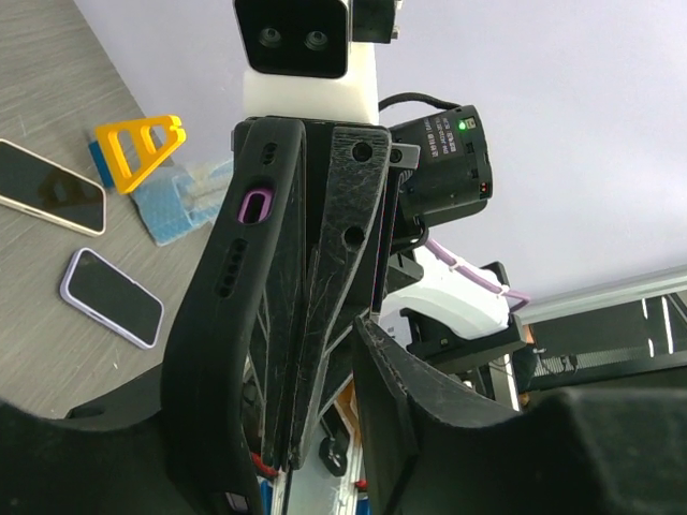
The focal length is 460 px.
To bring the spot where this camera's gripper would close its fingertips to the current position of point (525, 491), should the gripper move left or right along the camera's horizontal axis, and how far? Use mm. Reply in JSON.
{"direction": "right", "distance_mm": 32}

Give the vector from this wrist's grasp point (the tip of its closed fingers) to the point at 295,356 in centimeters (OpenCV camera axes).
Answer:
(0.0, 1.4, 0.4)

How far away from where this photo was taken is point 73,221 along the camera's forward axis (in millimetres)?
545

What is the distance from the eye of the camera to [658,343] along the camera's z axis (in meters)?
4.33

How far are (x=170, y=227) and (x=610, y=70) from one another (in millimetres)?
681

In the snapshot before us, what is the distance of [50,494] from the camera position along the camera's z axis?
0.04 m

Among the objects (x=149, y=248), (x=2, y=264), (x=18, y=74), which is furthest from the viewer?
(x=149, y=248)

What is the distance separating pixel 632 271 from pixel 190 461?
3.150ft

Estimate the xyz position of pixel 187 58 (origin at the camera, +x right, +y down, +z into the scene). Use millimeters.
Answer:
(-255, -325, 734)

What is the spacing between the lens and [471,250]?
34.33 inches

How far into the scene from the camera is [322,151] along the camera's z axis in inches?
7.25

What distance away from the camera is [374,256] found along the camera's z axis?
196 mm

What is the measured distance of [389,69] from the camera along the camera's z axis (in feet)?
2.36

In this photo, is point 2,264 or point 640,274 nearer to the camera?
point 2,264

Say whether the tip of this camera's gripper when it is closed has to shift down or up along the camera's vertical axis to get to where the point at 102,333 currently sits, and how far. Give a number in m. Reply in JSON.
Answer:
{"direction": "down", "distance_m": 0.075}

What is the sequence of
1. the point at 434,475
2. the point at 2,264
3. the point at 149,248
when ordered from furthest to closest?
the point at 149,248, the point at 2,264, the point at 434,475

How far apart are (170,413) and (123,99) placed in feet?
2.55

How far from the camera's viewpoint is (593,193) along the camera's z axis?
79.7 centimetres

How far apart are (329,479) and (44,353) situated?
0.68 metres

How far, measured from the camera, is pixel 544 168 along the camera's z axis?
2.564 feet

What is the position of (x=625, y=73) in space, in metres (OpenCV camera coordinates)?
(0.401, -0.264, 0.695)

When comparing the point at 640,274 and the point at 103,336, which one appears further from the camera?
the point at 640,274

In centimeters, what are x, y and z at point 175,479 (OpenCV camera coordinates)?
(-2.7, 3.5, 7.1)

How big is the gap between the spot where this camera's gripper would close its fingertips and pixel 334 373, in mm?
55

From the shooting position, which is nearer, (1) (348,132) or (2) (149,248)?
(1) (348,132)

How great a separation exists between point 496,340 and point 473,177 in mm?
279

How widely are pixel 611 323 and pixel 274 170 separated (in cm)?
466.5
